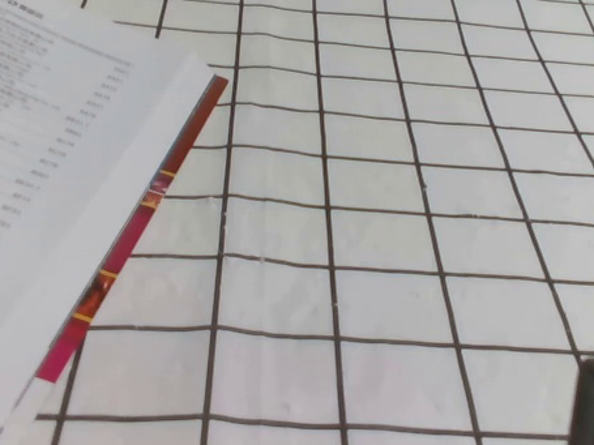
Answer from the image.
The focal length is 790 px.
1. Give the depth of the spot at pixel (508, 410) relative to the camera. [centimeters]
29
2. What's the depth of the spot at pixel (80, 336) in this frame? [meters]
0.29
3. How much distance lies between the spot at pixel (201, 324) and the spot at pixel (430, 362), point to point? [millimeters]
89
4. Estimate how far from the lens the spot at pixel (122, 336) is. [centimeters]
30
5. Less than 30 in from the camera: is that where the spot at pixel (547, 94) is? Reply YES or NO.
YES
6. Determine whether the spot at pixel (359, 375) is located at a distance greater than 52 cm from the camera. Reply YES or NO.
NO
